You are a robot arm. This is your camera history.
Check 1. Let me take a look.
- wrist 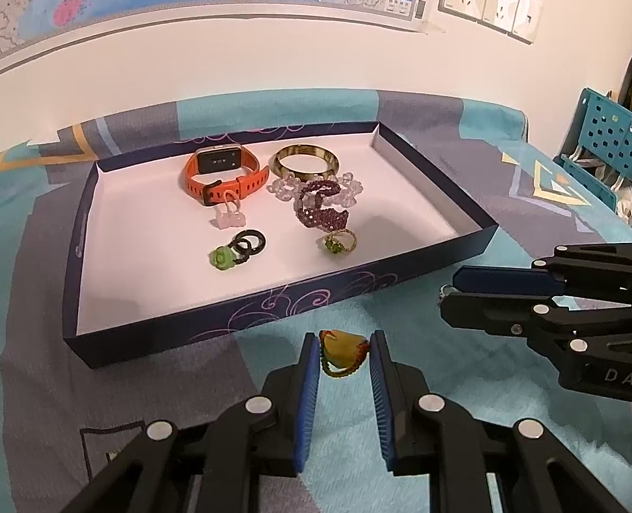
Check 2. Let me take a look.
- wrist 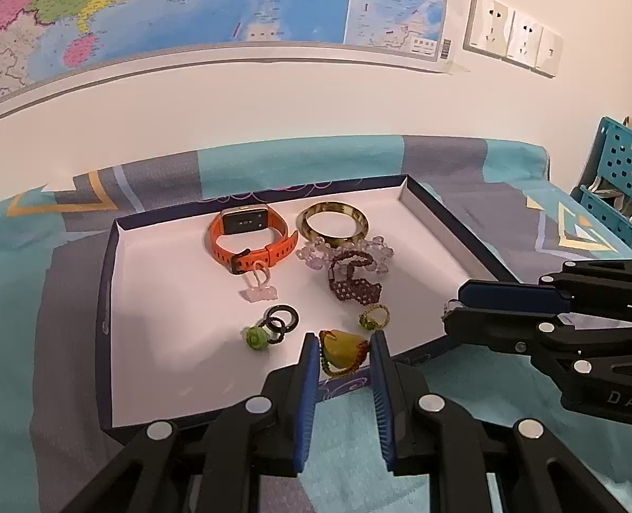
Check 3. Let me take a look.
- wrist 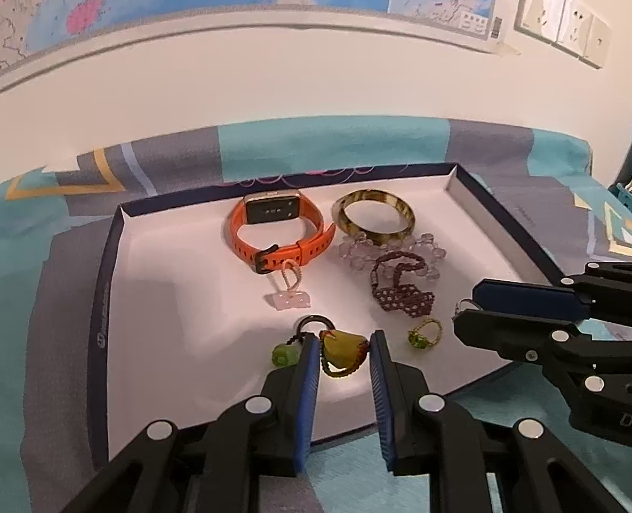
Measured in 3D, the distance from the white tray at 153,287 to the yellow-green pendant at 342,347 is 5.6 inches.
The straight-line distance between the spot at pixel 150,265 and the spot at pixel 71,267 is 2.9 inches.
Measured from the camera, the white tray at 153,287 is 7.8 inches away.
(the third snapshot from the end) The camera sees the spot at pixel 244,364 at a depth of 6.6 inches.
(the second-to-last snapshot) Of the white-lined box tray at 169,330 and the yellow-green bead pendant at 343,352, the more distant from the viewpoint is the white-lined box tray.
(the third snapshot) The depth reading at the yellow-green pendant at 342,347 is 4.7 inches.
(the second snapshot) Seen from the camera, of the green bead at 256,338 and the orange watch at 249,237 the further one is the orange watch.
